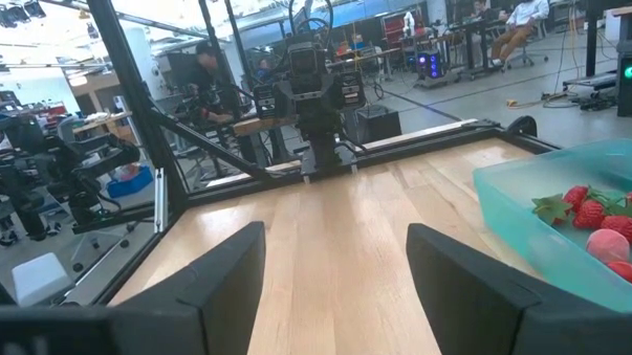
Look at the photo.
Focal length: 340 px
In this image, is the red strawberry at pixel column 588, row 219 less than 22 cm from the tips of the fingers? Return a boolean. False
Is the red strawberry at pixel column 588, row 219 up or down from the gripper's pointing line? Down
